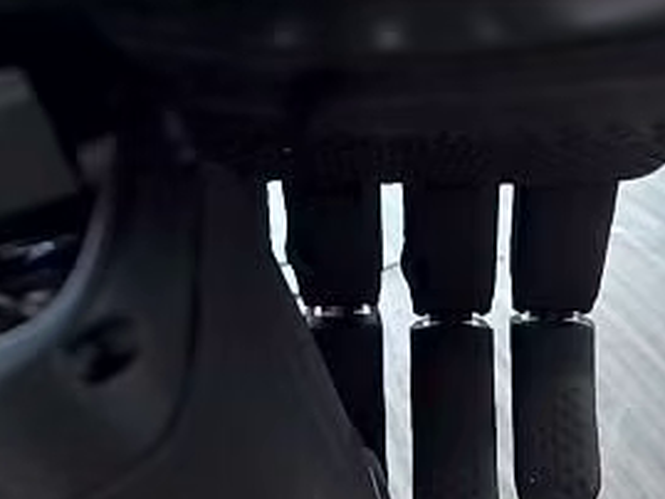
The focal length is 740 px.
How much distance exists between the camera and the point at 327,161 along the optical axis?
0.077 m

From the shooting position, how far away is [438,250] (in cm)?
12.8

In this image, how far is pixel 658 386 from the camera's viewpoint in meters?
0.827

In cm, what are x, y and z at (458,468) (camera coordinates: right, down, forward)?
(2.2, 3.8, 12.6)

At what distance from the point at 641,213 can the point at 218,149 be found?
3.767ft

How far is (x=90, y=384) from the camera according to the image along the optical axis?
51 millimetres

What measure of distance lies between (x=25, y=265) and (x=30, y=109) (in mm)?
11

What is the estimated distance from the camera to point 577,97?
0.196ft

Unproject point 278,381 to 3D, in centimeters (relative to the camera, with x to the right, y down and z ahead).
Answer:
(-0.4, 1.1, 6.3)

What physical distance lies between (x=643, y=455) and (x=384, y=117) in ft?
2.641

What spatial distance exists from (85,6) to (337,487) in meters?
0.046

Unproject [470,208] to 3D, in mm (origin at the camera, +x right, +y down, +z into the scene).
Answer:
(23, -7, 123)

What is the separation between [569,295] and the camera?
133mm

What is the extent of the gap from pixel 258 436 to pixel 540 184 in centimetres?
4.7

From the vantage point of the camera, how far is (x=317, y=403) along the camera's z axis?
6.9 cm

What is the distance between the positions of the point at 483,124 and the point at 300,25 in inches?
0.78

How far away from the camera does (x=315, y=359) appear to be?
72mm

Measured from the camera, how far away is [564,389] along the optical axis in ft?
0.424
